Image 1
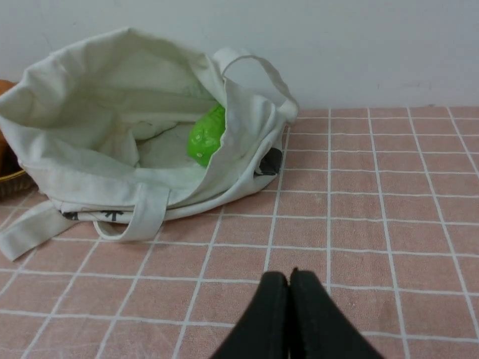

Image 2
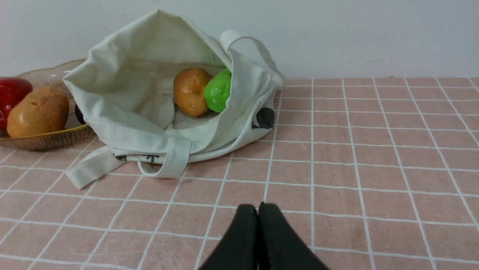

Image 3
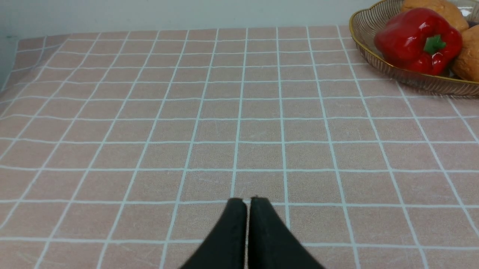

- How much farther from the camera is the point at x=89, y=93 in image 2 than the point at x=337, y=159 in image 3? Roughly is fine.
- 3 inches
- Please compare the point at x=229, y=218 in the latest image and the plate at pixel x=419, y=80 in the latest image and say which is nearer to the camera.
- the point at x=229, y=218 in the latest image
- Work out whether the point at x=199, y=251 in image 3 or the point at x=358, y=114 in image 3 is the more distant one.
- the point at x=358, y=114 in image 3
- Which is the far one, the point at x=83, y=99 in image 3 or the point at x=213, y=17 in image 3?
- the point at x=213, y=17 in image 3
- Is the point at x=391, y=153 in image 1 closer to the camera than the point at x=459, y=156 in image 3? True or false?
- false
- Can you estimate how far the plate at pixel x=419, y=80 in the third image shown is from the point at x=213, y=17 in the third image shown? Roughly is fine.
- roughly 12 inches
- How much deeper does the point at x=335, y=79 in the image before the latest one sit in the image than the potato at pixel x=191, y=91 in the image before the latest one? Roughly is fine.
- roughly 5 inches
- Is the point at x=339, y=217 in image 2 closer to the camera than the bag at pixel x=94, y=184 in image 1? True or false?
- true
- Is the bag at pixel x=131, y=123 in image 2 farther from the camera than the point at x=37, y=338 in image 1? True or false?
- true
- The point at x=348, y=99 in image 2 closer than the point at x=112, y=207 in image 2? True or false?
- false
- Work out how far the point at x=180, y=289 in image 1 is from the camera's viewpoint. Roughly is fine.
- roughly 14 inches
